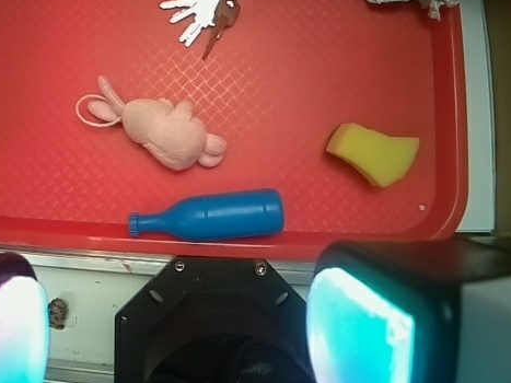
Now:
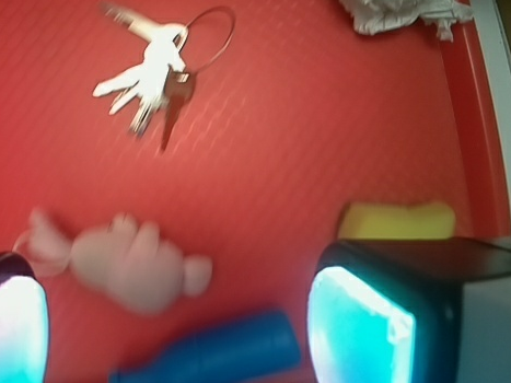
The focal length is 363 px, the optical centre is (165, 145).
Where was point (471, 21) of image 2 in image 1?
[456, 6]
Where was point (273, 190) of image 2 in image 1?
[282, 104]
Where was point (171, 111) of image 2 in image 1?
[216, 30]
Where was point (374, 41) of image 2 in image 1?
[380, 11]
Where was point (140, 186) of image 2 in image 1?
[181, 81]
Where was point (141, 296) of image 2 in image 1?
[170, 151]
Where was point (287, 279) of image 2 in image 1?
[281, 174]
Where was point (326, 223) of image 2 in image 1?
[319, 138]
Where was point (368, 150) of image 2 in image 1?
[361, 90]
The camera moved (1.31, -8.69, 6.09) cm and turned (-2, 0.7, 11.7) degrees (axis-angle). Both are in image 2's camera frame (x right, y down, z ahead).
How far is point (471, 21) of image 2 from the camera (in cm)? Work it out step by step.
In image 1: (456, 6)
Lens distortion: too large to triangulate
Depth ≈ 20.3 cm
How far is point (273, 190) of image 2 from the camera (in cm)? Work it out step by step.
In image 1: (282, 104)
Lens distortion: small
Corrected for the turn = (282, 104) rotated by (2, -0.7, -11.7) degrees = (266, 69)
Disparity in y = 69 - 190 = -121 px
Pixels from centre = 69 - 145 = -76 px
Depth = (focal length * move down - pixels from centre * move ahead) / disparity = (363 * (-8.69) - (-76) * 6.09) / (-121) = (-3154.47 - (-462.84)) / (-121) = -2691.63 / (-121) = 22.2 cm
